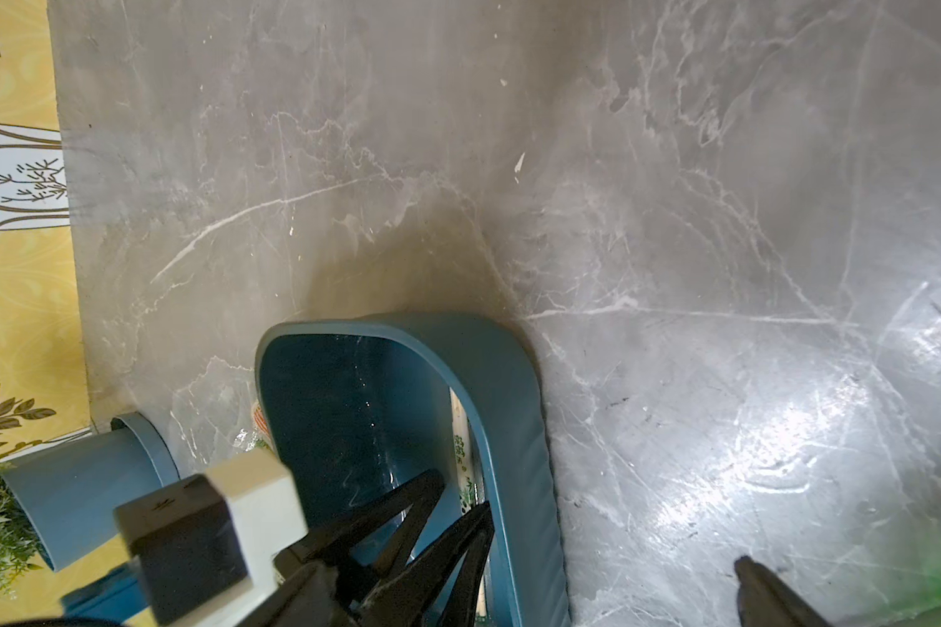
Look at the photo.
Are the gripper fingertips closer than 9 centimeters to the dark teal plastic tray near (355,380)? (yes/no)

No.

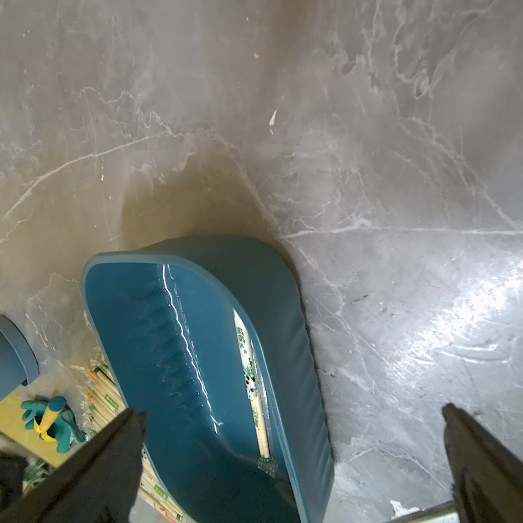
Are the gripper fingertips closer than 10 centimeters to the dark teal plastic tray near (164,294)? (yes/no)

No.

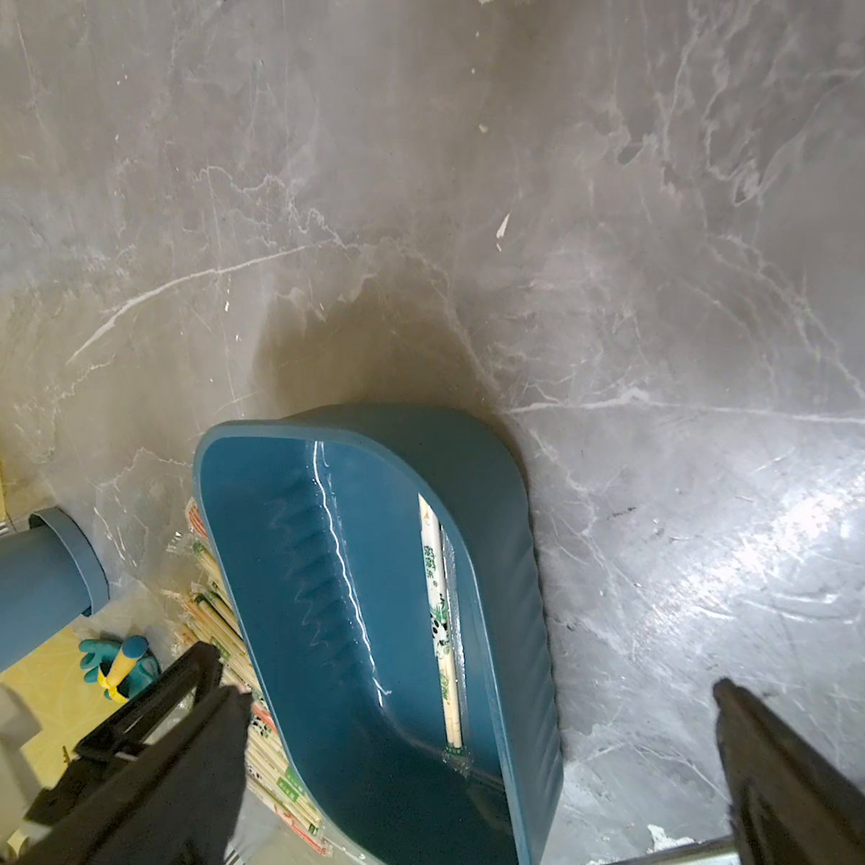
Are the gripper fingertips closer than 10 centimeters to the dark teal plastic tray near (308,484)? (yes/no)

No.

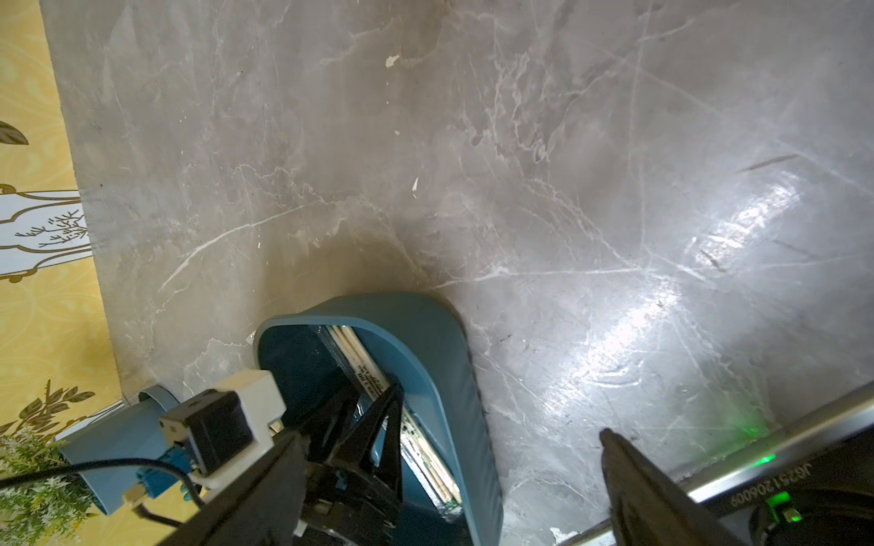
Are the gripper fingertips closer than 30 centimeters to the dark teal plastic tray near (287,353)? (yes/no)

Yes.

